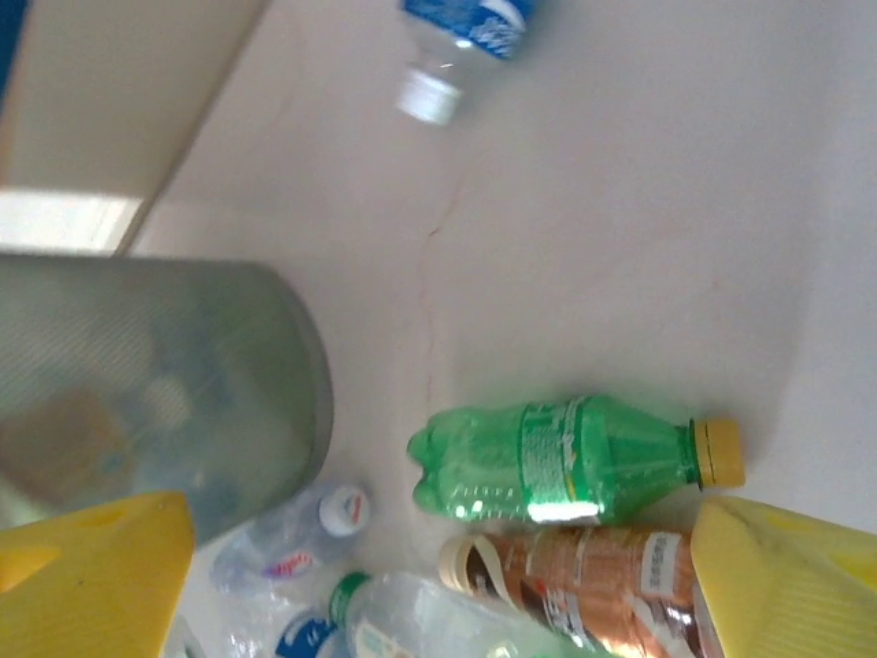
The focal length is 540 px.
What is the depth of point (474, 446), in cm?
27.4
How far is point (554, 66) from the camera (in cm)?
28.3
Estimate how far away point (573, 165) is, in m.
0.283
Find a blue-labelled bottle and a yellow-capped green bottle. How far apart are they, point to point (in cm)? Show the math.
Blue-labelled bottle: pixel (459, 33), depth ≈ 25.6 cm
Yellow-capped green bottle: pixel (569, 459), depth ≈ 24.3 cm
Gap across the image ≈ 20.6 cm
Depth gap = 25.6 − 24.3 = 1.3 cm
Total distance = √(gap across the image² + depth gap²) = √(20.6² + 1.3²) = 20.6 cm
